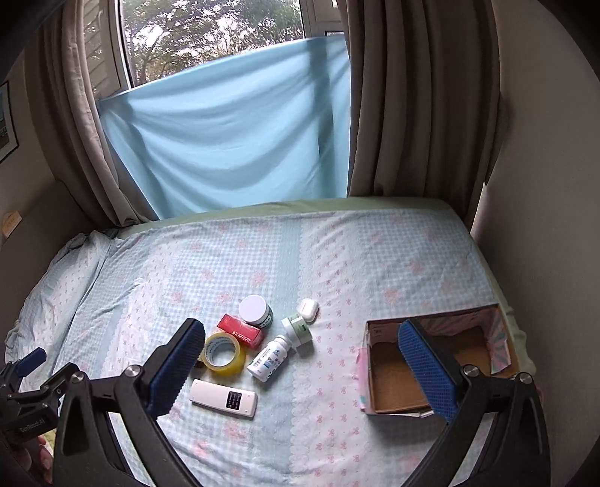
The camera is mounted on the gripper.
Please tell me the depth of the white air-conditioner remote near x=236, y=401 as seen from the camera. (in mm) 397
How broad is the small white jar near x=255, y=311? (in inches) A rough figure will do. 3
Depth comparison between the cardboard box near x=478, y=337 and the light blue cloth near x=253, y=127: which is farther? light blue cloth
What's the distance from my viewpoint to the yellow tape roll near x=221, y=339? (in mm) 496
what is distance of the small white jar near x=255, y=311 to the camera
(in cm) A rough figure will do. 51
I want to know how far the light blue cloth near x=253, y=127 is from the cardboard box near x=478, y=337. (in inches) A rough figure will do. 42
